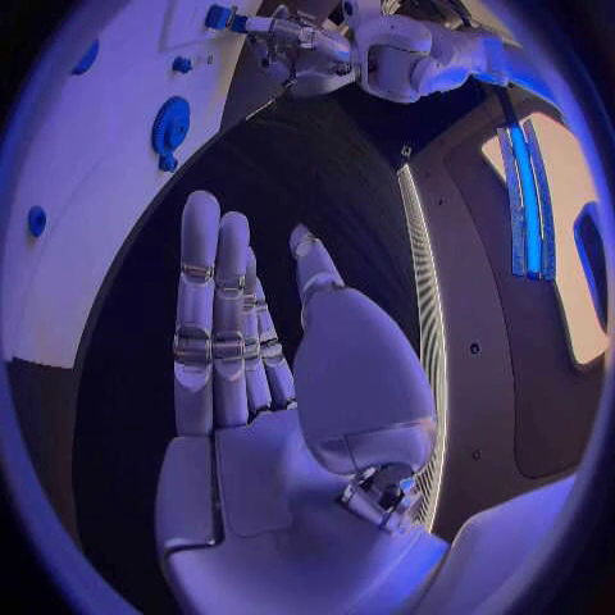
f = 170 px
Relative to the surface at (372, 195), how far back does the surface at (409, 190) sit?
0.552 meters

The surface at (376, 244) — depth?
0.975 meters

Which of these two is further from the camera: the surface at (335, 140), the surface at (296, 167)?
The surface at (335, 140)

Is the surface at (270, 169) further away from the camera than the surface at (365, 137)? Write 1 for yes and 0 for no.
0

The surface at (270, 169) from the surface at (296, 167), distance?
0.154 meters

